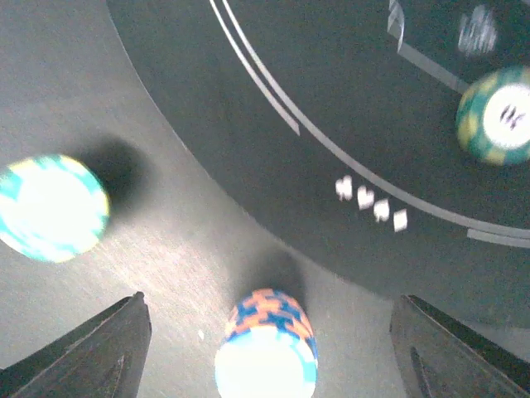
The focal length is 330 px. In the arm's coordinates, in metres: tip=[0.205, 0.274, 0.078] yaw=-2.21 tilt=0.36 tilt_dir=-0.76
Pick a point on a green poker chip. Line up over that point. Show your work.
Green poker chip: pixel (54, 202)
Going straight down, the gripper lands at: (264, 254)
Gap right in the picture ≈ -0.085 m
Gap up in the picture ≈ 0.029 m
Picture right, in the arm's axes = (cos(yaw), sin(yaw)) = (cos(-2.21), sin(-2.21)) = (-0.597, -0.803)
Picture up, in the arm's axes = (-sin(yaw), cos(yaw)) = (0.803, -0.597)
Move = gap right · picture right + gap up · picture up = -0.085 · (-0.597, -0.803) + 0.029 · (0.803, -0.597) = (0.074, 0.051) m
New position = tip + move = (0.205, 0.274) + (0.074, 0.051) = (0.279, 0.325) m
Length of the move = √(0.074² + 0.051²) = 0.090 m
Lined up to begin with (within 0.02 m)? 0.090 ≥ 0.02, so no
